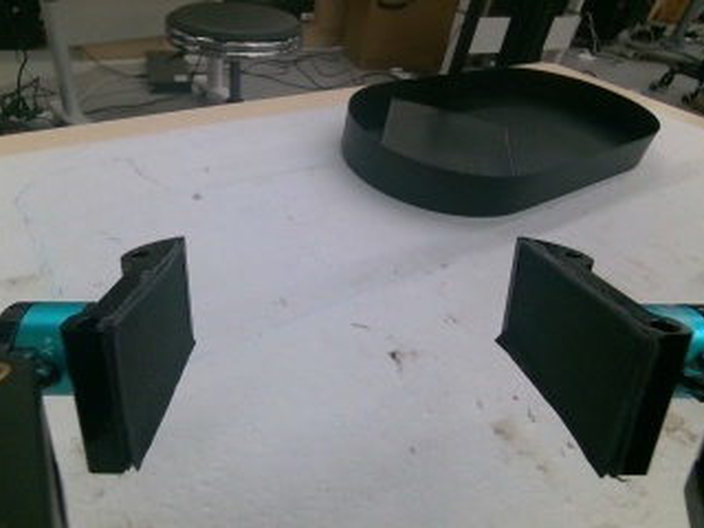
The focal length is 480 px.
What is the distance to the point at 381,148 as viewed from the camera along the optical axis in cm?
30.2

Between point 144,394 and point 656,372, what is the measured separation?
0.259ft

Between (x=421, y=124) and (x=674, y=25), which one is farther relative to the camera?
(x=674, y=25)

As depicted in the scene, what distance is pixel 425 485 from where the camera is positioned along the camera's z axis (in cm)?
16.6

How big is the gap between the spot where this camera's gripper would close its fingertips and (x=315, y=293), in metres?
0.12

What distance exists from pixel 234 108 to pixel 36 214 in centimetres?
19.7

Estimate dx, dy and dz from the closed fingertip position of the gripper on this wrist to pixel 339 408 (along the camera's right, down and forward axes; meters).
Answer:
(-0.004, 0.049, 0.071)

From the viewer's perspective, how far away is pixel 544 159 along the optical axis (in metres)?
0.41

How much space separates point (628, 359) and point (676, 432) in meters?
0.17

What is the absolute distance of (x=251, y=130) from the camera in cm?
36.1

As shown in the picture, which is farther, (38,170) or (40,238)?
(38,170)

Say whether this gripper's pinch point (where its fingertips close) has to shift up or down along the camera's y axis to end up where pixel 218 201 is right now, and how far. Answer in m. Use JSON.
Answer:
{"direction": "up", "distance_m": 0.044}

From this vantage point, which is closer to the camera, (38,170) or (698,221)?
(38,170)

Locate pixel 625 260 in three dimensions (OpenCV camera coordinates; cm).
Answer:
(16.3, -0.2, 30.3)

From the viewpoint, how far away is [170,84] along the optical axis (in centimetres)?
190.7

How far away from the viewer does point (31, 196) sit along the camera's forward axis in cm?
25.4

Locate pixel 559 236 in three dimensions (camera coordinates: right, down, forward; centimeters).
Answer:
(12.9, -1.7, 31.2)

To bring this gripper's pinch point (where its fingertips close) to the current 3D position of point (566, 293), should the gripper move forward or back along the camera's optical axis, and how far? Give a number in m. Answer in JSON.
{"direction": "back", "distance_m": 0.023}

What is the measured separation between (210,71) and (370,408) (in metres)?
2.01

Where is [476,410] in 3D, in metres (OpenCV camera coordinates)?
(0.049, 0.058, 0.195)

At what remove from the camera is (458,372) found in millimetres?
209

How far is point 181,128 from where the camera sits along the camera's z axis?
1.135ft

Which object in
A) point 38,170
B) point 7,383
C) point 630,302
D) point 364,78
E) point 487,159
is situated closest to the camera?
point 7,383

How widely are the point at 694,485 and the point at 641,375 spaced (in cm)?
1.9

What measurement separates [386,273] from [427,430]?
9.1 centimetres

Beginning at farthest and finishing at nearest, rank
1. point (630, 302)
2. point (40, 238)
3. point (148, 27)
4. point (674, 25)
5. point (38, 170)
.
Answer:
point (674, 25) > point (148, 27) > point (38, 170) > point (40, 238) > point (630, 302)

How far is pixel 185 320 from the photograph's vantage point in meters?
0.10
